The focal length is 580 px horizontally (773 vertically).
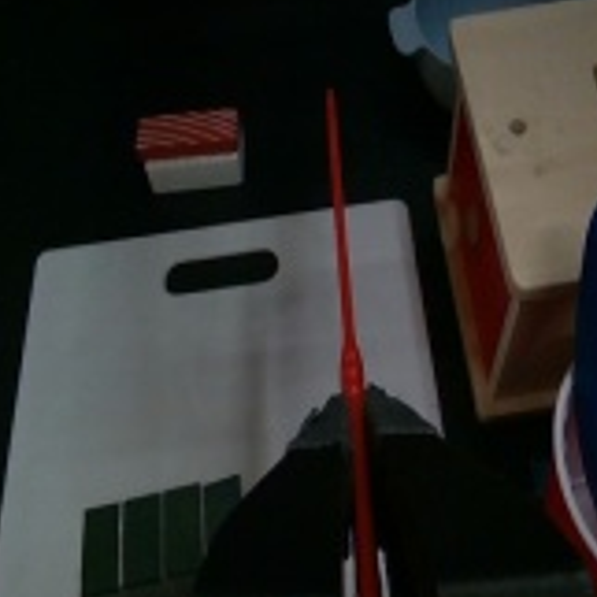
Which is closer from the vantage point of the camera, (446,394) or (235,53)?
(446,394)

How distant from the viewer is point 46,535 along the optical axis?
1.109ft

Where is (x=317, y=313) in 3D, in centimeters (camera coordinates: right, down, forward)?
(1.3, 0.8, 38.7)

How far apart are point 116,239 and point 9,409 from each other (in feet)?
0.375

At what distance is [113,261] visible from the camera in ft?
1.379

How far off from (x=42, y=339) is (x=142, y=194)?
0.355 feet

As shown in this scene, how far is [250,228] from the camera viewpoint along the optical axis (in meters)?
0.423

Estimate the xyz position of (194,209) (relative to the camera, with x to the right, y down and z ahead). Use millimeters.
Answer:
(-76, -48, 437)

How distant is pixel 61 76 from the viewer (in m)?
0.515

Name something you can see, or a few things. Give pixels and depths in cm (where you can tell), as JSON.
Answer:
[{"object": "red knife", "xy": [346, 328]}, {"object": "red-and-white toy", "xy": [194, 139], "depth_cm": 43.0}, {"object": "sushi roll", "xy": [172, 543]}]

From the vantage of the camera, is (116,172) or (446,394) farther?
(116,172)

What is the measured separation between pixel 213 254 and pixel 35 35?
0.868 ft

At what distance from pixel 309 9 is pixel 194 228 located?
200 millimetres

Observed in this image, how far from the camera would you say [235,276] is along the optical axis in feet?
1.329

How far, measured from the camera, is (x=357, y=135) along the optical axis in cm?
45.5

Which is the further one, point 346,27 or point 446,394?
point 346,27

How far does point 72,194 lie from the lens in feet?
1.491

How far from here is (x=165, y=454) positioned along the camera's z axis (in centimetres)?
35.3
